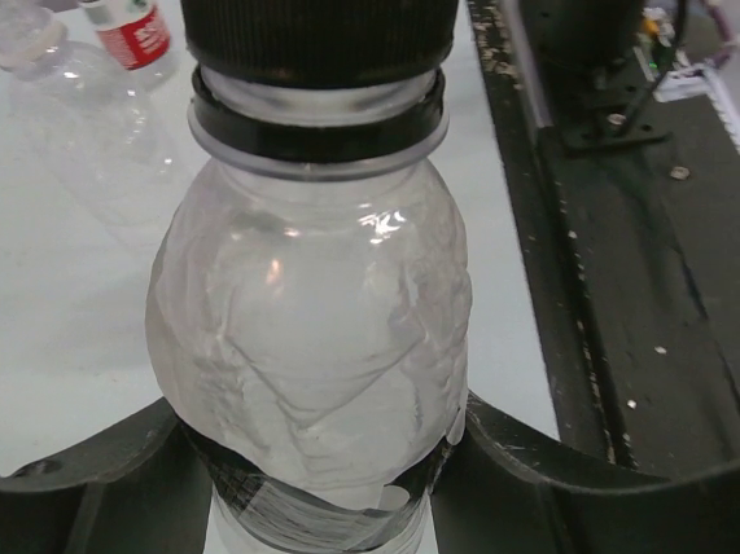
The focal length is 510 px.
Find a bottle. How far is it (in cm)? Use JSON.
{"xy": [82, 110], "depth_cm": 22.9}
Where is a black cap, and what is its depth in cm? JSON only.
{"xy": [294, 44], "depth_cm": 5.3}
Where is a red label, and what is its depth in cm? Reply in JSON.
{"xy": [139, 42], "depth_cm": 45.7}
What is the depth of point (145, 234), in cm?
29.0
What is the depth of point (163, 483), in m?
0.094
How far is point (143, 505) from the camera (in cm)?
8.4
